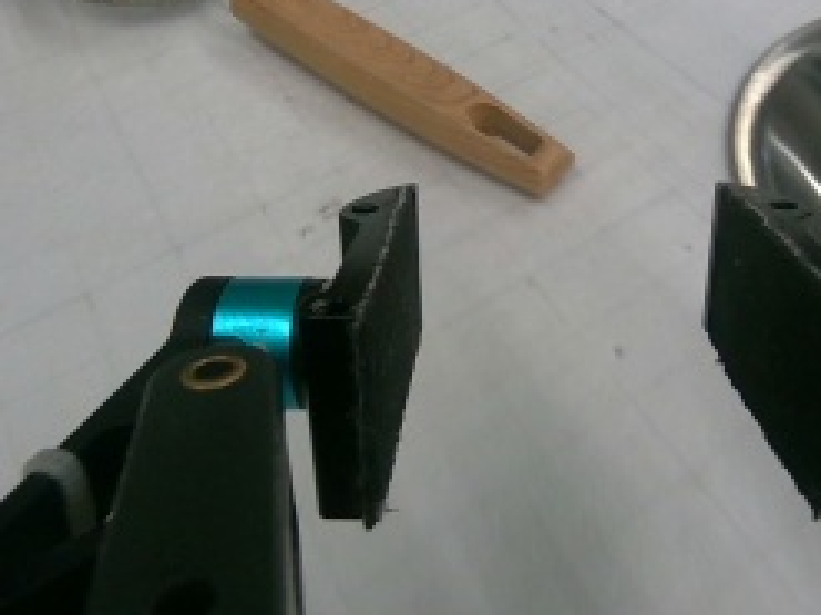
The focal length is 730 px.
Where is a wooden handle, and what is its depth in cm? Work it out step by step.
Location: (380, 71)
Edge pixels: (381, 110), (417, 50)
Apparent size = √((417 − 381)² + (110 − 50)²) = 70 px
Physical size ≈ 2.0 cm
Distance = focal length × physical size / apparent size = 730 × 2.0 / 70 = 20.9 cm
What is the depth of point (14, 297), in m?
0.182
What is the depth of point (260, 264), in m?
0.186
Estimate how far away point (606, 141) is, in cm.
20.8
